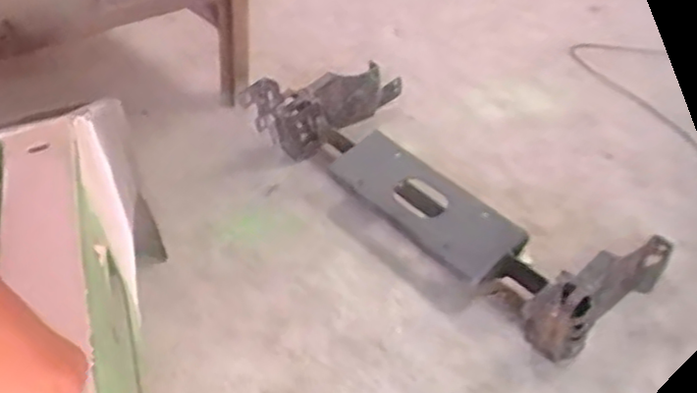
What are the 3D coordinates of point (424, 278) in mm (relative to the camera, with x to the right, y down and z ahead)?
(165, 178, 1481)

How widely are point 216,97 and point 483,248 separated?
3.084ft

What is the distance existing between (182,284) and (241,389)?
293 millimetres

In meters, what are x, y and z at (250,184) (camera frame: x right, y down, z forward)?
(-0.234, -0.029, 1.635)

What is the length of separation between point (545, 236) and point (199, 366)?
75.2cm

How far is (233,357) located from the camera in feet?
4.198

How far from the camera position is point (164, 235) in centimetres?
147.3

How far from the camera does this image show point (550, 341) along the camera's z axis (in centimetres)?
124.7

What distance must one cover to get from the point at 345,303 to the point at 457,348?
0.789 ft

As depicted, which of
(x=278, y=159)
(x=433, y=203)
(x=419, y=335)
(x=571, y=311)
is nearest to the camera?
(x=571, y=311)

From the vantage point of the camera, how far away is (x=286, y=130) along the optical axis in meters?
1.726

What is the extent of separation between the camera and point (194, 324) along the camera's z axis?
1.331 meters

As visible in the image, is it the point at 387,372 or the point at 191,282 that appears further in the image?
the point at 191,282

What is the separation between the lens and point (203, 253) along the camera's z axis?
4.809 feet

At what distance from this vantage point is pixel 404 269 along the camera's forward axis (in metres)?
1.506

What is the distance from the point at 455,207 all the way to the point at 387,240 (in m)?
0.170

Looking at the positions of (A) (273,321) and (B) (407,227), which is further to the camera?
(B) (407,227)

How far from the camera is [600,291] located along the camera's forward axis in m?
1.266

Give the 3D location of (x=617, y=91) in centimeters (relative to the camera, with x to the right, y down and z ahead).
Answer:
(78.0, -30.3, 197.4)

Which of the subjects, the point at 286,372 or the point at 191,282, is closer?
the point at 286,372

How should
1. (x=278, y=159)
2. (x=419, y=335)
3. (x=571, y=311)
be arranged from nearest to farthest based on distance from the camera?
(x=571, y=311), (x=419, y=335), (x=278, y=159)

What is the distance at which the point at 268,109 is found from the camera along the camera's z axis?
1.641 metres

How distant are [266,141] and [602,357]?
91.8 cm
